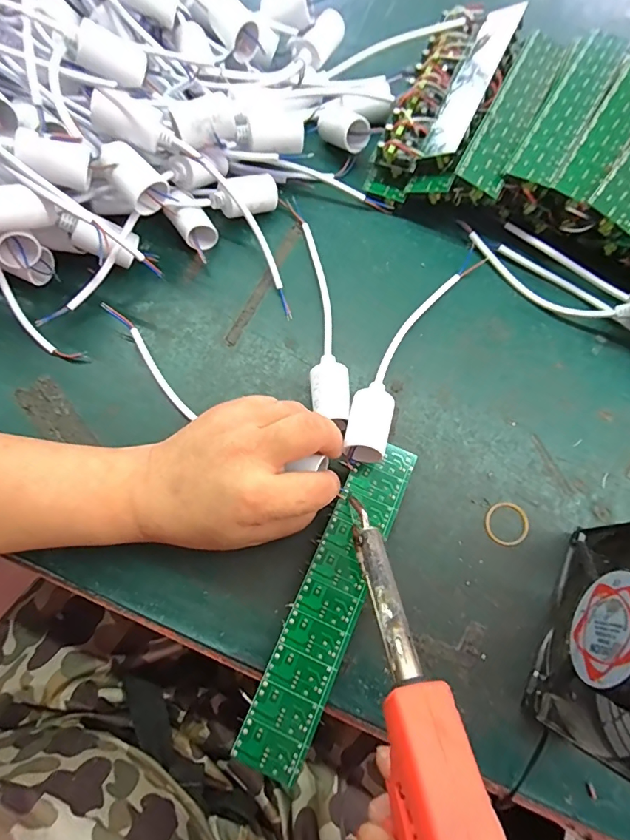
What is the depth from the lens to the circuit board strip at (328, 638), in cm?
27.5
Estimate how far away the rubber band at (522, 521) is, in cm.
30.6
